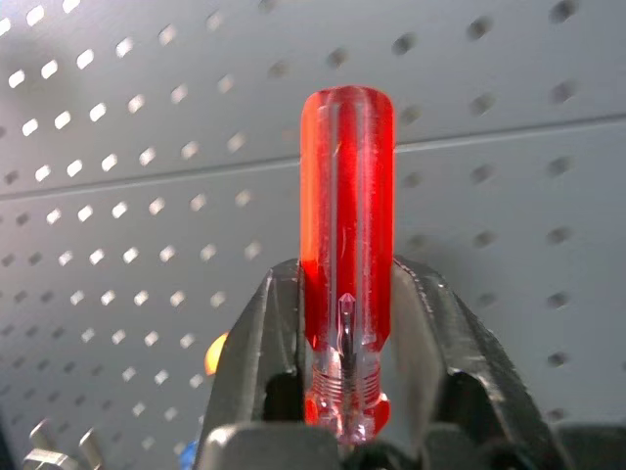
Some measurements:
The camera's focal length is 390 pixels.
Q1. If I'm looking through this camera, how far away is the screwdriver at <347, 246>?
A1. 9.2 cm

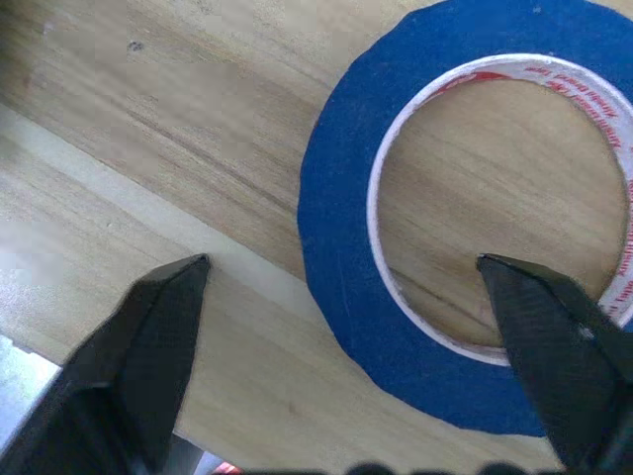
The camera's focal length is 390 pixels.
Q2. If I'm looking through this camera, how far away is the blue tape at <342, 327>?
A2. 10.2 cm

